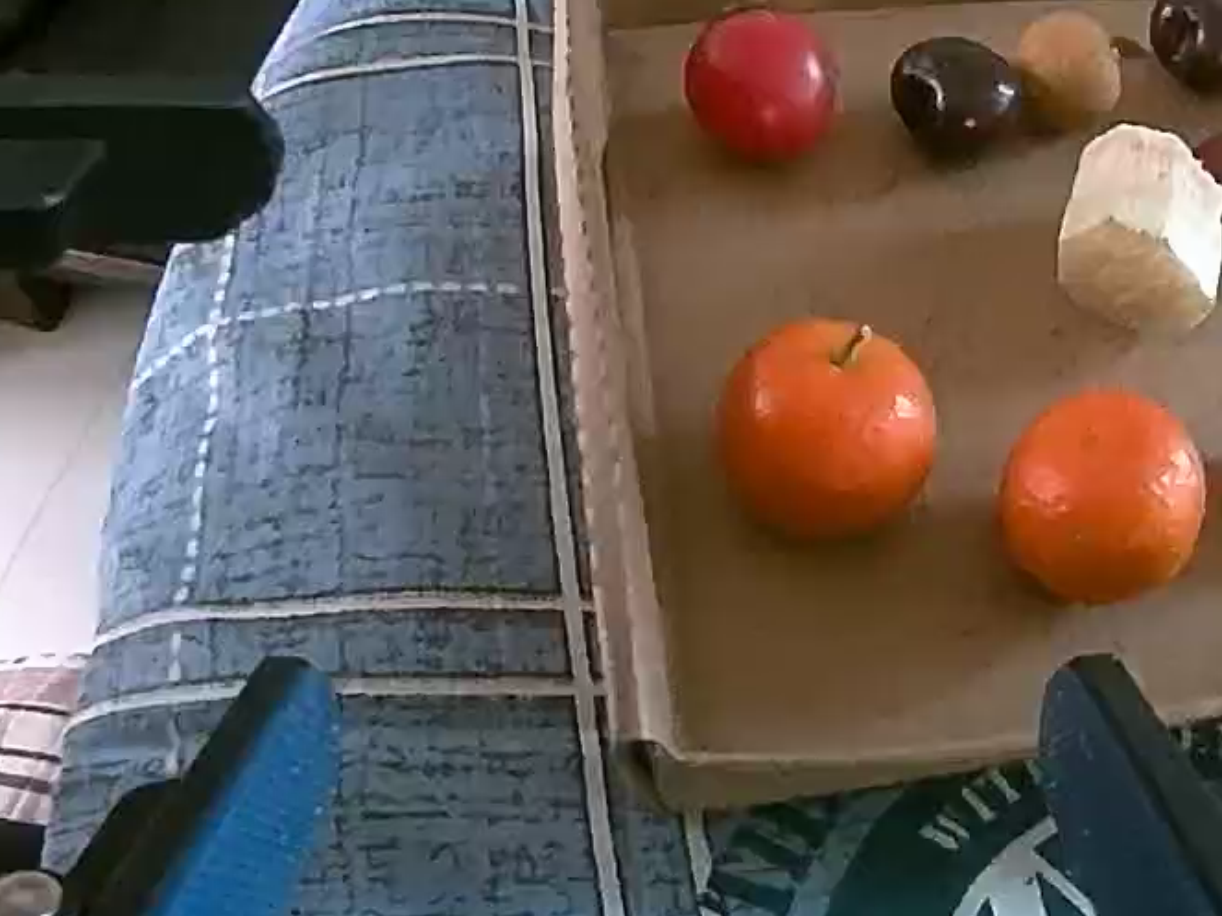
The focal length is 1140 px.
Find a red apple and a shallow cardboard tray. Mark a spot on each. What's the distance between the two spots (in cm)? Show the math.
Red apple: pixel (762, 83), depth ≈ 22.4 cm
Shallow cardboard tray: pixel (594, 349), depth ≈ 17.0 cm
Offset in the image plane ≈ 6.3 cm
Depth offset = 22.4 − 17.0 = 5.4 cm
Total distance = √(offset in the image plane² + depth offset²) = √(6.3² + 5.4²) = 8.3 cm
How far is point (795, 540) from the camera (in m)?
0.187
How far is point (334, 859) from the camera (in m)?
0.154
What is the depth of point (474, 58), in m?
0.259
